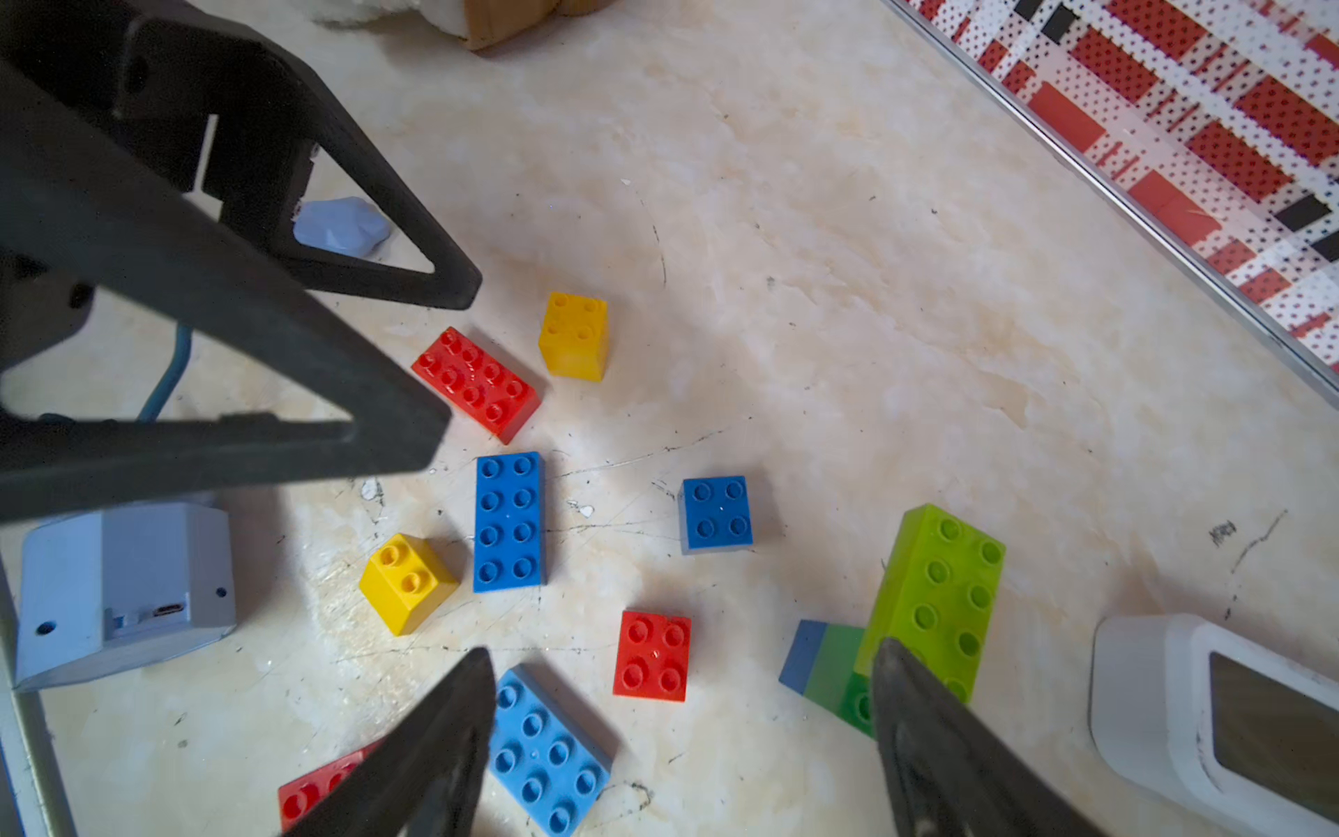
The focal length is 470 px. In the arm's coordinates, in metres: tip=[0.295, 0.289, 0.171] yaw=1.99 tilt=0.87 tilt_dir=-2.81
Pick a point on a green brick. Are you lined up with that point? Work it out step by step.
Green brick: pixel (946, 565)
Going straight down, the gripper lands at: (646, 650)
Gap right in the picture ~ 0.103 m
Gap up in the picture ~ 0.030 m
Picture right, in the arm's axes = (cos(yaw), sin(yaw)) = (cos(1.99), sin(1.99)) = (-0.407, 0.913)
Picture up, in the arm's axes = (-sin(yaw), cos(yaw)) = (-0.913, -0.407)
Move = gap right * picture right + gap up * picture up = 0.103 * (-0.407, 0.913) + 0.030 * (-0.913, -0.407) = (-0.069, 0.082) m
Target = tip + move = (0.295, 0.289) + (-0.069, 0.082) = (0.226, 0.371) m
Distance to move = sqrt((-0.069)**2 + 0.082**2) = 0.107 m
Lined up (within 0.02 m)? 0.107 >= 0.02, so no
